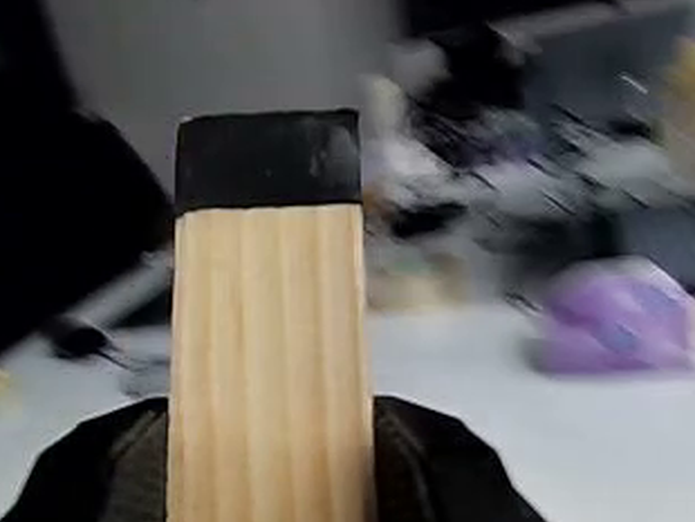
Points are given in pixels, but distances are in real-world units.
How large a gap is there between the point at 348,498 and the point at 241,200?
5.1cm

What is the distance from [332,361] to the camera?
0.099m

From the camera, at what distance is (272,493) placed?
0.294 feet

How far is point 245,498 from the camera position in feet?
0.293

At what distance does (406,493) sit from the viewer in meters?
0.075

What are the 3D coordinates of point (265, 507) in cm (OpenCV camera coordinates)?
(-1.1, 3.4, 8.9)

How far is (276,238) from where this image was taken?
109mm

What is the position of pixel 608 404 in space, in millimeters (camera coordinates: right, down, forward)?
(204, 114, 542)

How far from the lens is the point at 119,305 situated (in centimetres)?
100.0

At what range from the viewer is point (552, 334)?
60.1 cm

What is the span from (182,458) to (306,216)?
0.043 metres

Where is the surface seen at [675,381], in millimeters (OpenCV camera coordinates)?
(261, 99, 559)

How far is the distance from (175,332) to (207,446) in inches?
0.78

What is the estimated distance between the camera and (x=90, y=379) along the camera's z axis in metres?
0.774

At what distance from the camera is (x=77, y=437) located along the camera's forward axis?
0.255ft
